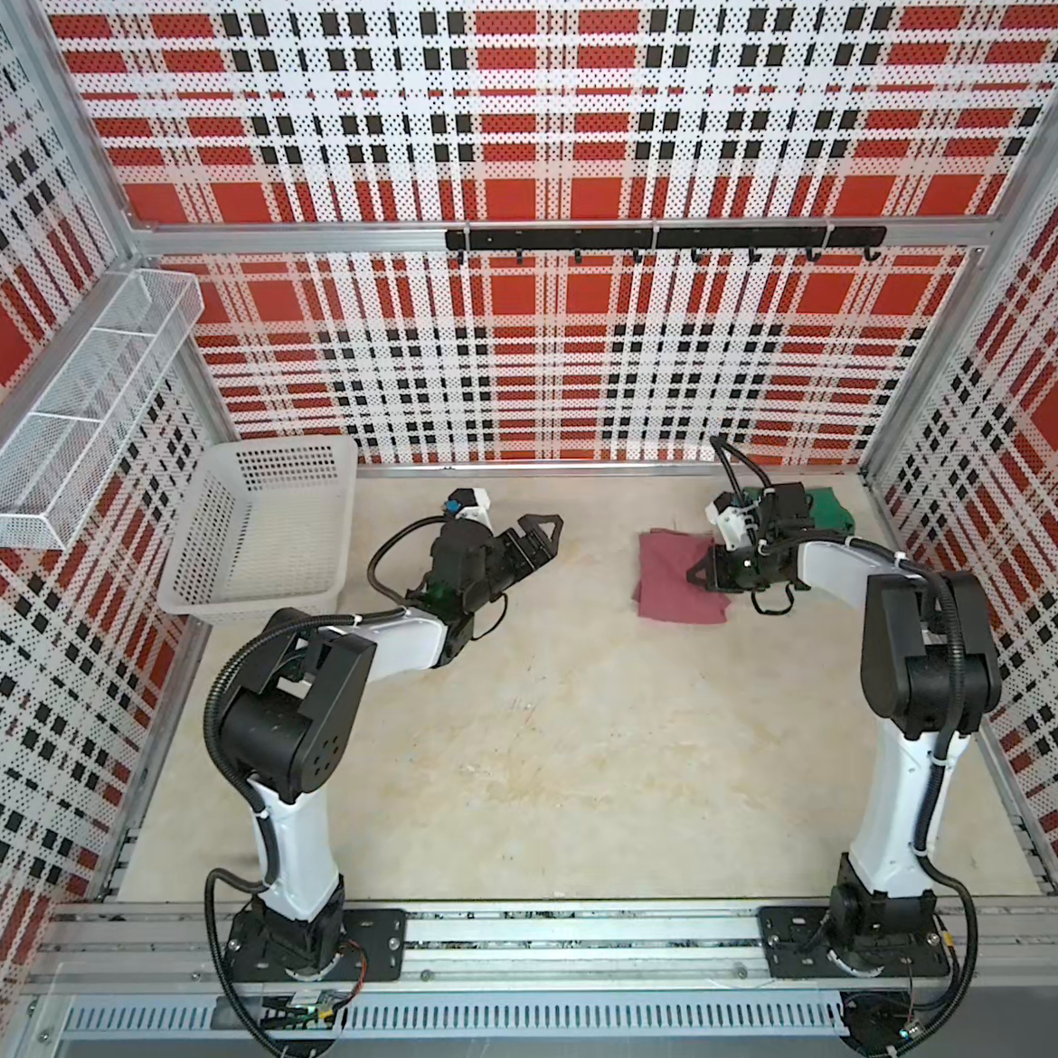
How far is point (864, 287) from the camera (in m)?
0.996
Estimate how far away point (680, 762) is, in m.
0.888
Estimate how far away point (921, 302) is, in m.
1.014
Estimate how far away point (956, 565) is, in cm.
104.6
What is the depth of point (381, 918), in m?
0.767
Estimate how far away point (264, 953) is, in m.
0.744
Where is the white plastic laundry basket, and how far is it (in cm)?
(265, 524), 115.9 cm
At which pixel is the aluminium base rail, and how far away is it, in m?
(184, 945), 0.764 m
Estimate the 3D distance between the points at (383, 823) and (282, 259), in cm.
79.1
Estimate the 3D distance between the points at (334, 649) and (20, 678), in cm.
45.4
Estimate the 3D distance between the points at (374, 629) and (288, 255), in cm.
63.0
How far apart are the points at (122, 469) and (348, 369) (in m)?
0.375
